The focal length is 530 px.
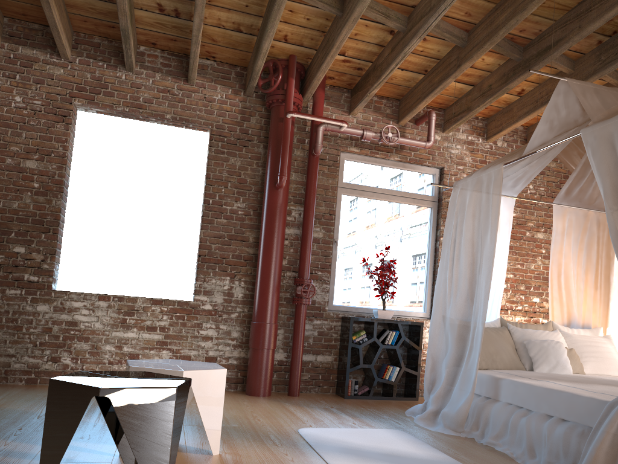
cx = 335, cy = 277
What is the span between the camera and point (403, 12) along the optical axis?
4.53 m

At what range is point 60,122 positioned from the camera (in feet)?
16.6

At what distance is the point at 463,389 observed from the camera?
4141 millimetres

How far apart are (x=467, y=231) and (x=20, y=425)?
11.5 feet

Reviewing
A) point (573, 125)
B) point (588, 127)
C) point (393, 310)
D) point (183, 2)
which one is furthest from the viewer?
point (393, 310)

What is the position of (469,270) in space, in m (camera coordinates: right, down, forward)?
(1.11, -0.06, 4.40)

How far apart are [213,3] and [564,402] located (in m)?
4.18

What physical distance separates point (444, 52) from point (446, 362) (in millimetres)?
2939

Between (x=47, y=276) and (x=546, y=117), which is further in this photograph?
(x=47, y=276)

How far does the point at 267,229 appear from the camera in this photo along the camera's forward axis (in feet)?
17.5

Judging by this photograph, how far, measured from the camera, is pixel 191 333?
5.34m

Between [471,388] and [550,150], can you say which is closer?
[471,388]

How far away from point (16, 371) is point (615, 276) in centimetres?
579

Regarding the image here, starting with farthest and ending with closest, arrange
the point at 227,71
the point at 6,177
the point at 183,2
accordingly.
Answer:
the point at 227,71 → the point at 6,177 → the point at 183,2

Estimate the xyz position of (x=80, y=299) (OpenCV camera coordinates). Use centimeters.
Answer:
(-242, 20, 505)

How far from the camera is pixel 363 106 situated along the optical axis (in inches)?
226

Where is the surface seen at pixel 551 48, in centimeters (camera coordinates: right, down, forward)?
(184, -195, 454)

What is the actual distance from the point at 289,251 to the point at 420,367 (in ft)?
6.18

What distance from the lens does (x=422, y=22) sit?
429 centimetres

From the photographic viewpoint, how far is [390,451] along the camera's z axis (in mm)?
3403

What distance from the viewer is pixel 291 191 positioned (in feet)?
18.8

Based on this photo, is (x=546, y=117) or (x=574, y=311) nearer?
(x=546, y=117)

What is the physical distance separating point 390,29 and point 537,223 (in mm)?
3162
